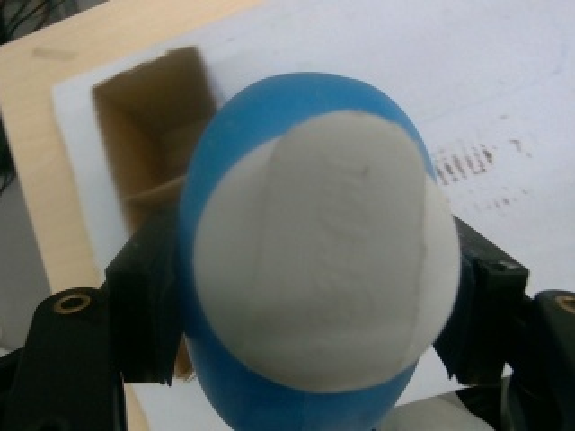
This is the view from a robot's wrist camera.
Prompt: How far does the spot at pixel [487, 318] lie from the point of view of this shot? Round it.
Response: 0.08 meters

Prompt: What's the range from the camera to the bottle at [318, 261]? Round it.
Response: 0.07 meters

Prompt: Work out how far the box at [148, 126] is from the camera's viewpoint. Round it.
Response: 0.42 meters

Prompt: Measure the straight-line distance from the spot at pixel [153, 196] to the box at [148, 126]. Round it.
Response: 0.14 meters

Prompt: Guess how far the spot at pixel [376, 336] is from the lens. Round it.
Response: 0.07 meters

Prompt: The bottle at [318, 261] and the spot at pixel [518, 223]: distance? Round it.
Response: 0.46 meters

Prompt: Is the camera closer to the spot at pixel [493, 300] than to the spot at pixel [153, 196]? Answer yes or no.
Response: Yes

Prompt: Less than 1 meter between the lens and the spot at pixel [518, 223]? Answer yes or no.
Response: Yes

